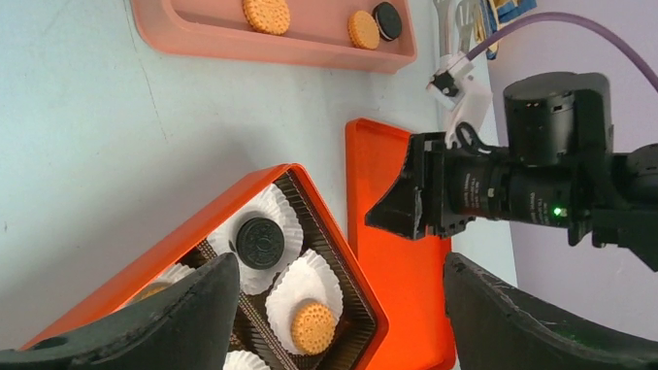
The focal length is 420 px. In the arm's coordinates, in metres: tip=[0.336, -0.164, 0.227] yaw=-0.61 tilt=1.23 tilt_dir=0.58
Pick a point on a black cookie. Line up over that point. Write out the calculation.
Black cookie: pixel (261, 241)
Spot straight below the gripper: (145, 273)
Offset right in the picture ≈ 0.109 m
Offset up in the picture ≈ 0.032 m
Picture right, in the arm's axes = (cos(yaw), sin(yaw)) = (cos(-0.61), sin(-0.61)) = (0.820, -0.573)
Picture up, in the arm's axes = (-sin(yaw), cos(yaw)) = (0.573, 0.820)
Move = offset right * picture right + offset up * picture up = 0.109 * (0.820, -0.573) + 0.032 * (0.573, 0.820) = (0.108, -0.036) m
Goal = tip + move = (0.336, -0.164) + (0.108, -0.036) = (0.444, -0.200) m
Length of the move = sqrt(0.108^2 + (-0.036)^2) = 0.114 m
Lined up before moving (within 0.02 m)? 0.114 >= 0.02, so no
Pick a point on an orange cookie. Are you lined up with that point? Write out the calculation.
Orange cookie: pixel (266, 13)
Spot straight below the gripper: (145, 273)
Offset right in the picture ≈ 0.090 m
Offset up in the picture ≈ 0.240 m
Picture right, in the arm's axes = (cos(yaw), sin(yaw)) = (cos(-0.61), sin(-0.61)) = (0.820, -0.573)
Picture up, in the arm's axes = (-sin(yaw), cos(yaw)) = (0.573, 0.820)
Move = offset right * picture right + offset up * picture up = 0.090 * (0.820, -0.573) + 0.240 * (0.573, 0.820) = (0.211, 0.145) m
Goal = tip + move = (0.336, -0.164) + (0.211, 0.145) = (0.547, -0.019) m
Length of the move = sqrt(0.211^2 + 0.145^2) = 0.256 m
Lined up (within 0.02 m)? 0.256 >= 0.02, so no
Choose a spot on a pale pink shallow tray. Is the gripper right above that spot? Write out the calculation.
Pale pink shallow tray: pixel (192, 24)
Spot straight below the gripper: (145, 273)
Offset right in the picture ≈ 0.019 m
Offset up in the picture ≈ 0.190 m
Picture right, in the arm's axes = (cos(yaw), sin(yaw)) = (cos(-0.61), sin(-0.61)) = (0.820, -0.573)
Picture up, in the arm's axes = (-sin(yaw), cos(yaw)) = (0.573, 0.820)
Move = offset right * picture right + offset up * picture up = 0.019 * (0.820, -0.573) + 0.190 * (0.573, 0.820) = (0.124, 0.145) m
Goal = tip + move = (0.336, -0.164) + (0.124, 0.145) = (0.460, -0.019) m
Length of the move = sqrt(0.124^2 + 0.145^2) = 0.191 m
Lined up (within 0.02 m)? 0.191 >= 0.02, so no
